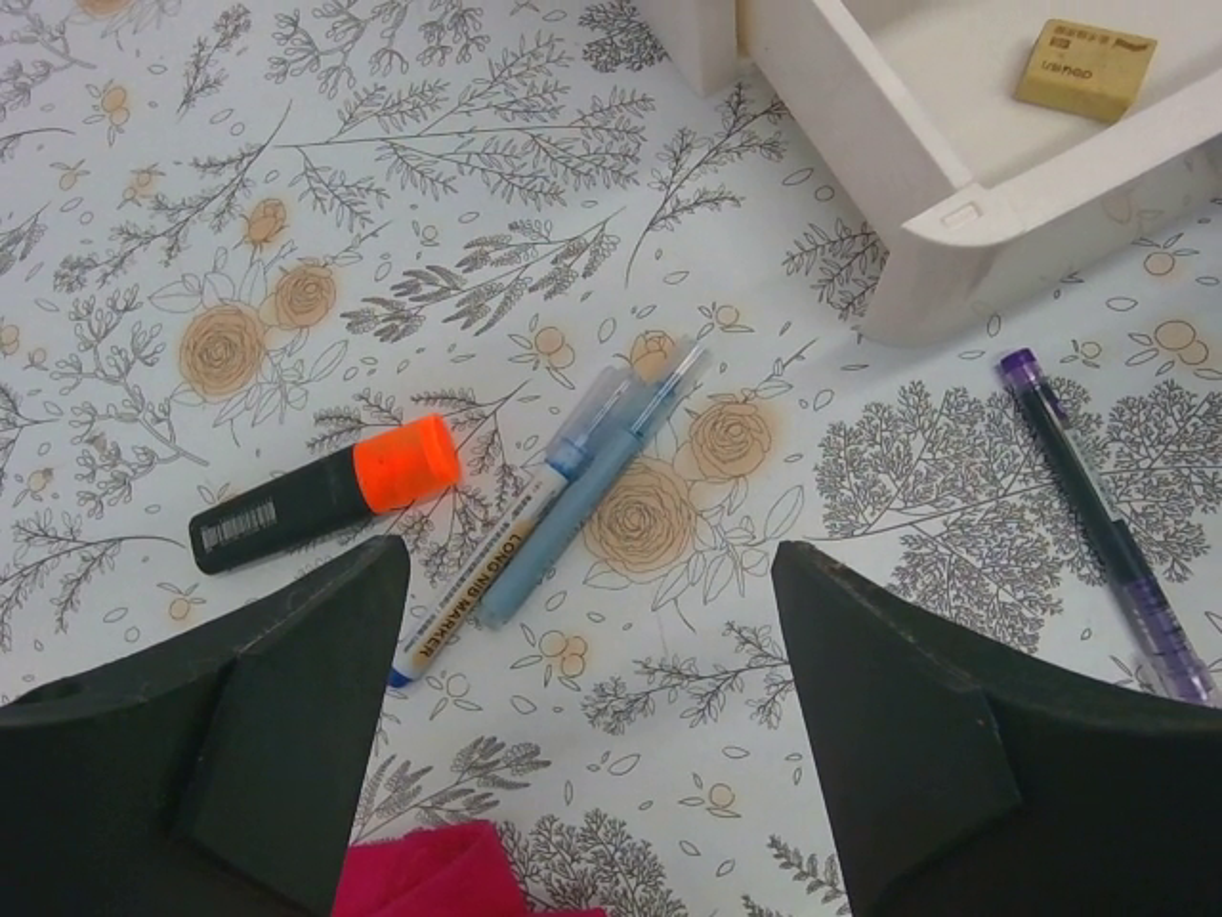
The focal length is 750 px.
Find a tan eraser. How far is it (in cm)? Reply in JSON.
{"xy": [1083, 67], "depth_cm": 22.7}
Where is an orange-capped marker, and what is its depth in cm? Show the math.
Location: (409, 463)
Opposite edges: (193, 549), (454, 446)
Size in pixels = √((454 - 193)² + (549 - 446)²) = 281 px
Actual size ≈ 10.6 cm
Distance = focal length × actual size / size in pixels = 750 × 10.6 / 281 = 28.3 cm
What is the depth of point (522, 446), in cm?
26.8
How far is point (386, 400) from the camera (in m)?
0.281
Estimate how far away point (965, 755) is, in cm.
7.5
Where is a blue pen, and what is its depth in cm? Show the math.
Location: (642, 411)
Opposite edges: (479, 619), (696, 343)
Size in pixels = √((696 - 479)² + (619 - 343)²) = 351 px
Actual size ≈ 11.8 cm
Distance = focal length × actual size / size in pixels = 750 × 11.8 / 351 = 25.2 cm
